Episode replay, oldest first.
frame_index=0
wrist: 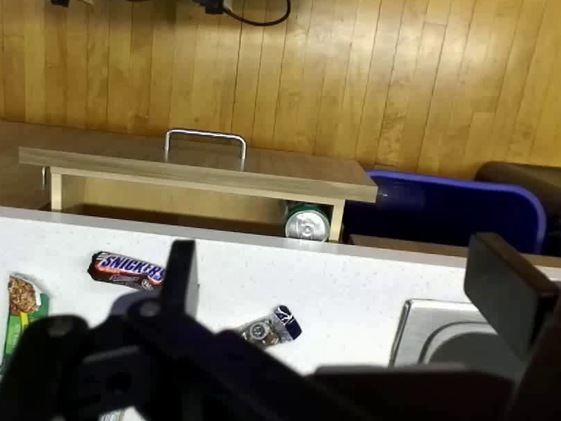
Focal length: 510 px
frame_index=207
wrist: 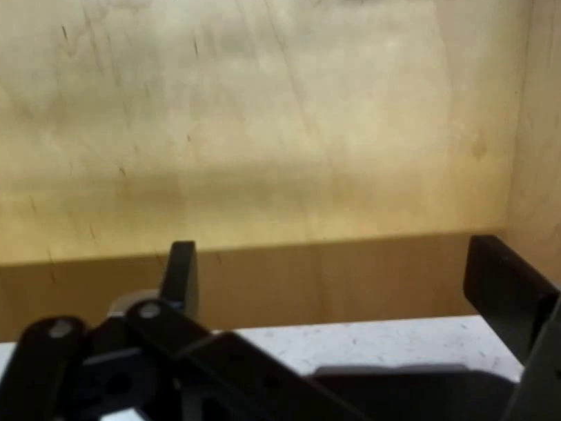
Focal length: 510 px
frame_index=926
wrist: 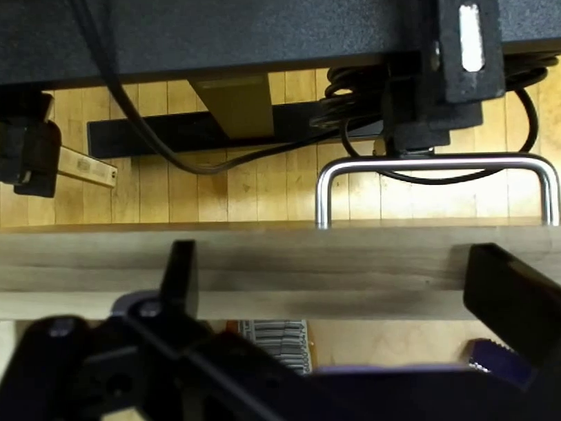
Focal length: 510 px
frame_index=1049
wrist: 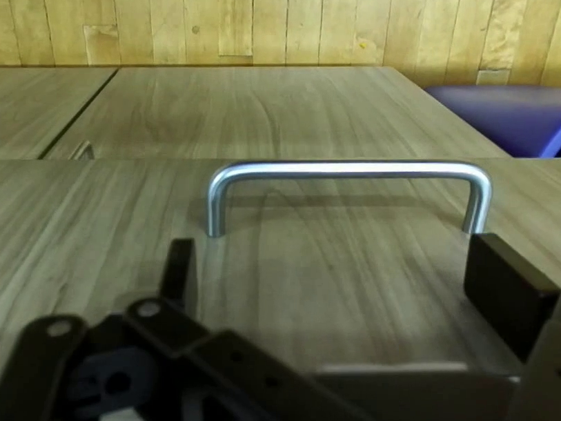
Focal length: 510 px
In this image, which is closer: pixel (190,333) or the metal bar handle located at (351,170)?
Pixel (190,333).
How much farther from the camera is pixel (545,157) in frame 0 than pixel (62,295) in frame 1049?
1.28 meters.
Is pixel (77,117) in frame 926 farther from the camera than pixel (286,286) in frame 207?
Yep.
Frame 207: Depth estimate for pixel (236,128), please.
About 0.30 meters.
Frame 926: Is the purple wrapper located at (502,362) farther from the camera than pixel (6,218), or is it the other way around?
Pixel (6,218).
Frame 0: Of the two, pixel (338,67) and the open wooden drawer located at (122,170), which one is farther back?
Pixel (338,67).
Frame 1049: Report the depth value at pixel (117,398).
About 0.11 meters.
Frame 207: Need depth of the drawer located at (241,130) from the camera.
About 0.30 meters.
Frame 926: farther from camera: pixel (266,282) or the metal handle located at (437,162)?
The metal handle located at (437,162).
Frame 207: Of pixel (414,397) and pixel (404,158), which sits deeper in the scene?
Pixel (404,158).
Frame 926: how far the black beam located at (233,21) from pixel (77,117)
About 0.90 meters.
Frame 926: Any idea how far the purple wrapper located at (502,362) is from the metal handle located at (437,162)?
About 0.12 meters.
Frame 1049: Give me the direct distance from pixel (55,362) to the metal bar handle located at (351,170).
About 0.13 meters.
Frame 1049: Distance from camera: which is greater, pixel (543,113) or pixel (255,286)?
Pixel (543,113).
